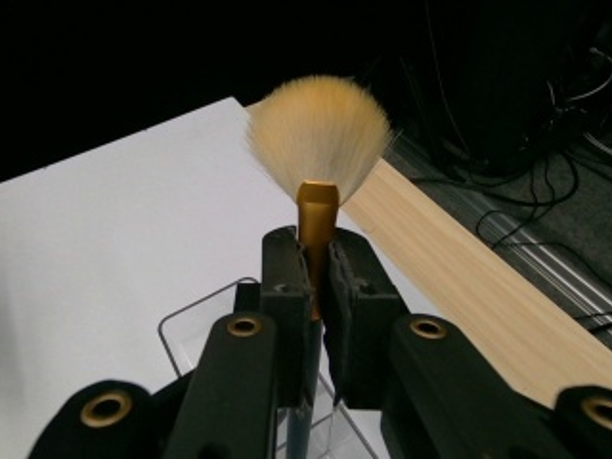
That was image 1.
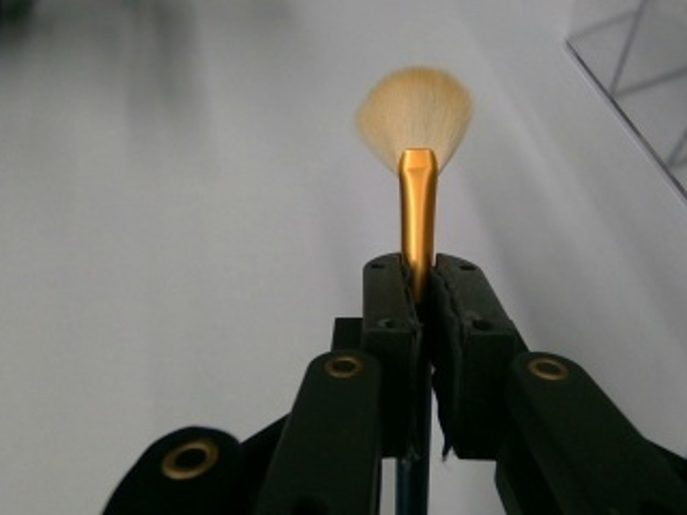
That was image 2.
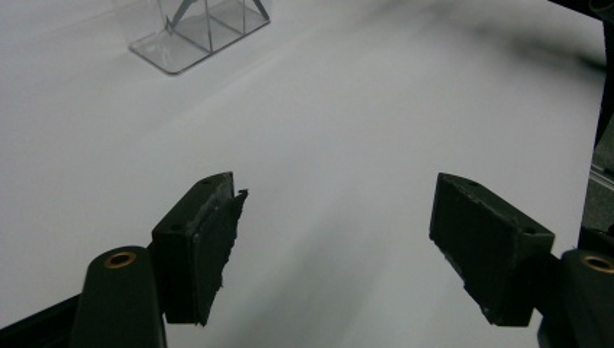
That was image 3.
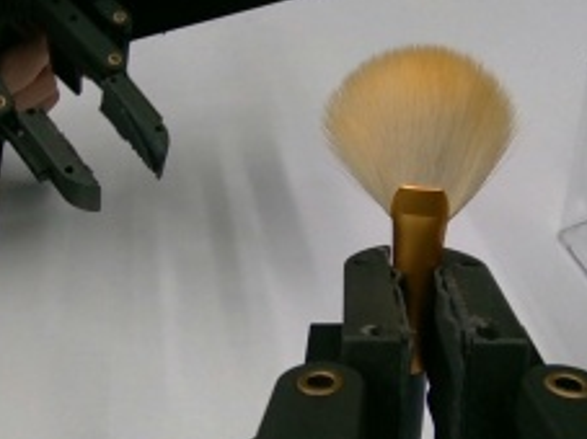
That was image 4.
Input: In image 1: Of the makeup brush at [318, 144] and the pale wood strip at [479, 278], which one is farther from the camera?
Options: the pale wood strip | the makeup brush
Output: the pale wood strip
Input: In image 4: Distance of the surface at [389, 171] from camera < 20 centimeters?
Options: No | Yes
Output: Yes
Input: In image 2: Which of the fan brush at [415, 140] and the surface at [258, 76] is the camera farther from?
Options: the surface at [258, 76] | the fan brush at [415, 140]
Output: the surface at [258, 76]
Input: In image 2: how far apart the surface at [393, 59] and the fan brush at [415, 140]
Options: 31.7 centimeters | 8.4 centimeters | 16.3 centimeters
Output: 16.3 centimeters
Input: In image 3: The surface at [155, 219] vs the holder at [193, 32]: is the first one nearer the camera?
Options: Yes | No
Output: Yes
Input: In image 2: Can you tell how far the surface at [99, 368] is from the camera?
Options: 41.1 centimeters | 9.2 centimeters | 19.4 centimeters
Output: 19.4 centimeters
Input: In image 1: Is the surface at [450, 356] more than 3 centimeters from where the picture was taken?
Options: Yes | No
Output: Yes
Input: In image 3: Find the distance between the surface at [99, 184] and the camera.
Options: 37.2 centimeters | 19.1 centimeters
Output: 19.1 centimeters
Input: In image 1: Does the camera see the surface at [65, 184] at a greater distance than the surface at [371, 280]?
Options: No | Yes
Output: Yes
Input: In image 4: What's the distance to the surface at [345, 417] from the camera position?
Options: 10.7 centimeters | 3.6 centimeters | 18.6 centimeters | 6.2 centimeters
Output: 6.2 centimeters
